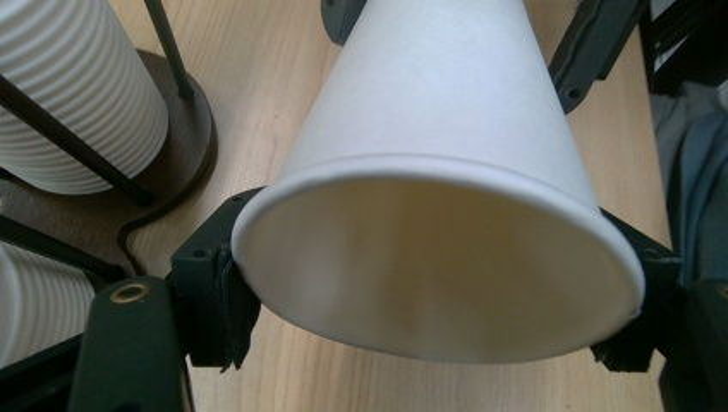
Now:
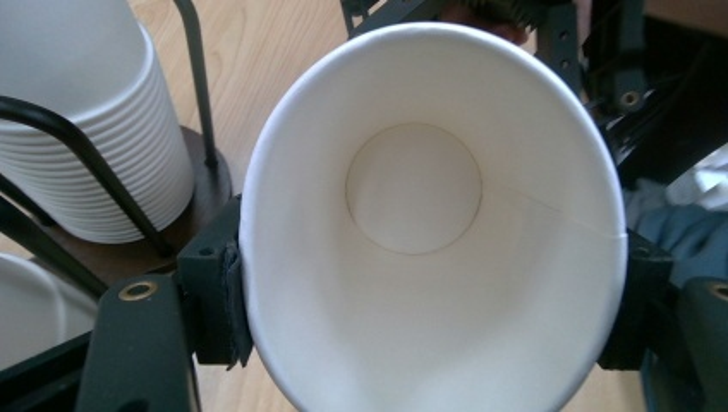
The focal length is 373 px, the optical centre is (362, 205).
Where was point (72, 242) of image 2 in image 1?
[37, 196]
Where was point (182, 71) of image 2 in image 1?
out of view
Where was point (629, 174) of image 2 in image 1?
[670, 78]
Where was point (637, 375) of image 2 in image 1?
hidden
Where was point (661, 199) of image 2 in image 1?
[712, 104]
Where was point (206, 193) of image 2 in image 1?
[184, 129]
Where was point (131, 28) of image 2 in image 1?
out of view
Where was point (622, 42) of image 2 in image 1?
moved
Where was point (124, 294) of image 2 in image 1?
on the gripper
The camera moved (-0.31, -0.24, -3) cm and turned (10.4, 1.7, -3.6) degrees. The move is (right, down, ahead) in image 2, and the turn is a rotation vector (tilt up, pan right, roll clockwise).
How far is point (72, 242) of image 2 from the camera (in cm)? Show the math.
In image 1: (37, 196)
Lens distortion: small
Corrected for the turn = (37, 196) rotated by (-10.4, -1.7, 3.6) degrees = (14, 243)
Parallax in x = 14 − 72 = -58 px
Pixels from centre = 14 − 362 = -348 px
Depth = (focal length × move right − pixels from centre × move ahead) / parallax = (373 × (-0.31) − (-348) × (-3)) / (-58) = (-115.63 − 1044) / (-58) = -1159.63 / (-58) = 20.0 cm
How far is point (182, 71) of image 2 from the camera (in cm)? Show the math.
In image 1: out of view, so can't triangulate
Depth ≈ 28.9 cm
